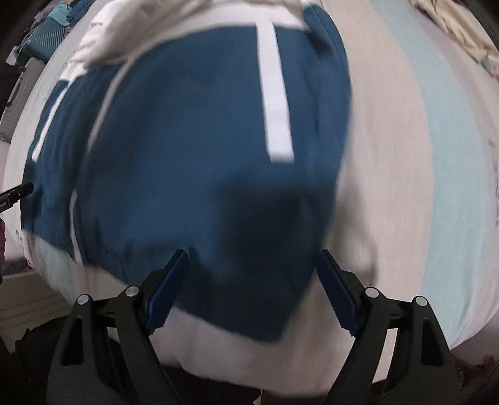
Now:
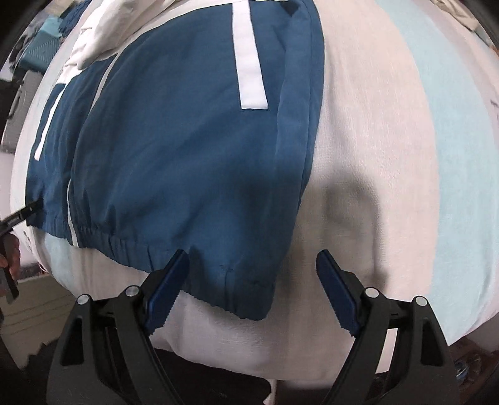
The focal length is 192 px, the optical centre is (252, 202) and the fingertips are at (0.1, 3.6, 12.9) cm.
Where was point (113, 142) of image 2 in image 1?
[126, 166]
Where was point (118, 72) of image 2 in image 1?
[130, 83]
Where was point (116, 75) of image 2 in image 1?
[128, 86]
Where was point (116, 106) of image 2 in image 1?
[128, 123]
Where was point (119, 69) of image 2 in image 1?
[131, 80]
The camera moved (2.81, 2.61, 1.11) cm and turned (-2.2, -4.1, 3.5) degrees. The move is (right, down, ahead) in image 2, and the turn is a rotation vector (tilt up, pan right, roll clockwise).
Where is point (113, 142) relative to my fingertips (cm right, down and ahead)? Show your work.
Match in image 1: (126, 166)
Lens distortion: too large to triangulate
Estimated depth ≈ 14.7 cm
Right of the camera ≈ -13.9 cm
Down from the camera ≈ -6.0 cm
Offset = (right, down, depth) − fingertips = (-13.9, -6.0, 14.7) − (0.1, 3.6, 12.9) = (-14.0, -9.6, 1.8) cm
If I closed now, would that point be between the fingertips? no
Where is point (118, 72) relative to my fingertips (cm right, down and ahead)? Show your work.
Match in image 1: (130, 83)
Lens distortion: too large to triangulate
Estimated depth ≈ 14.9 cm
Right of the camera ≈ -16.5 cm
Down from the camera ≈ -16.1 cm
Offset = (right, down, depth) − fingertips = (-16.5, -16.1, 14.9) − (0.1, 3.6, 12.9) = (-16.6, -19.7, 2.0) cm
If I closed now, would that point be between the fingertips? no
